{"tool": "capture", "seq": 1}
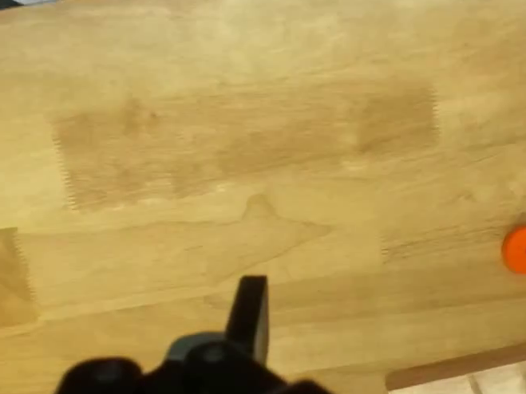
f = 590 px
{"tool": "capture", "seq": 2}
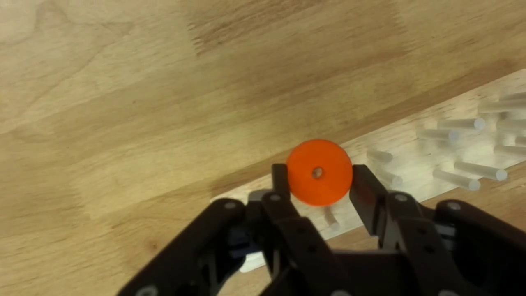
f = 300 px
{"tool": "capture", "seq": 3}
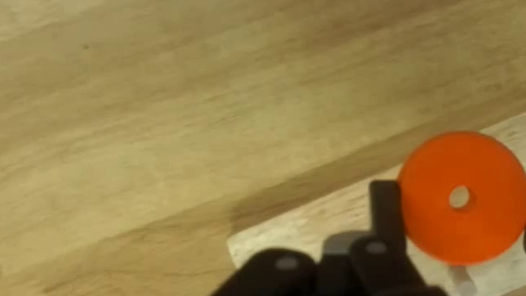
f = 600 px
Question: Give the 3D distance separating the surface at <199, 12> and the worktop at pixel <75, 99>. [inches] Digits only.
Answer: 2

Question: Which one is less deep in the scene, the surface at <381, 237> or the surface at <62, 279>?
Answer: surface at <381, 237>

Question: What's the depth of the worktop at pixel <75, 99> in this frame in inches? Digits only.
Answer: 9

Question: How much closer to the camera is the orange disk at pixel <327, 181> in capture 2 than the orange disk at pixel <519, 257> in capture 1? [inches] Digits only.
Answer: 10

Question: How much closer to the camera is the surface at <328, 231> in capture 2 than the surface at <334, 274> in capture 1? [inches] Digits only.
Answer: 9

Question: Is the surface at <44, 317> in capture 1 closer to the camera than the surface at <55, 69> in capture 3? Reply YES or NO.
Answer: NO.

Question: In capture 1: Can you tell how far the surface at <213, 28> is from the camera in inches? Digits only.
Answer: 16

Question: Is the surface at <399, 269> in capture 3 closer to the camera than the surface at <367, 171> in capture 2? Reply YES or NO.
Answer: YES.

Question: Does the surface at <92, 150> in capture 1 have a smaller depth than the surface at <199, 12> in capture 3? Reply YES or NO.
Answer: NO.

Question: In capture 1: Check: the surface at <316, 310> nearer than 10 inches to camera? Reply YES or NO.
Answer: NO.

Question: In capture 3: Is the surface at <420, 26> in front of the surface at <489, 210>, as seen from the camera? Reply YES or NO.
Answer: NO.

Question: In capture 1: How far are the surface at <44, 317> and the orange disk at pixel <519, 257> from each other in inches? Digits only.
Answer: 14

